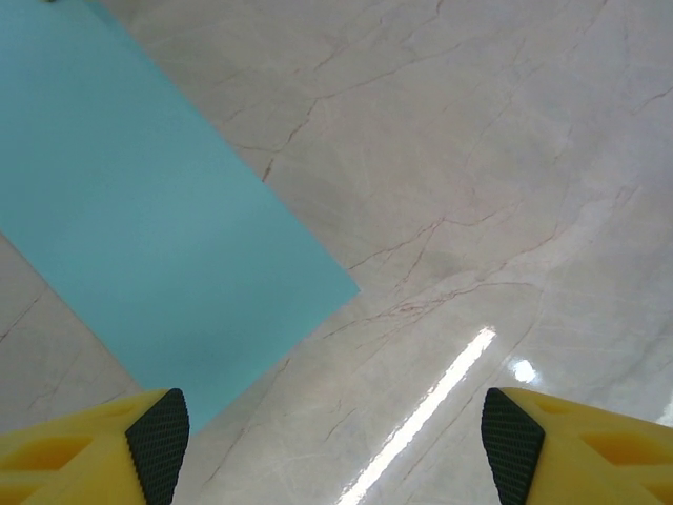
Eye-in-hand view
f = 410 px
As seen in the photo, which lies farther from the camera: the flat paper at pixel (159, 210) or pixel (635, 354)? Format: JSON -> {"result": "pixel (635, 354)"}
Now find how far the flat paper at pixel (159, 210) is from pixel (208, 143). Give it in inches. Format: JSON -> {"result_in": 1.5}
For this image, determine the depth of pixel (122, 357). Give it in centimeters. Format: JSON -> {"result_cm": 16.7}
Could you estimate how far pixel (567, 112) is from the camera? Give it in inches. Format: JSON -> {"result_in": 9.2}
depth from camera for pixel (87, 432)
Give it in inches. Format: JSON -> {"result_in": 2.7}
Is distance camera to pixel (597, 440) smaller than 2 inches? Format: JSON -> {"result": false}
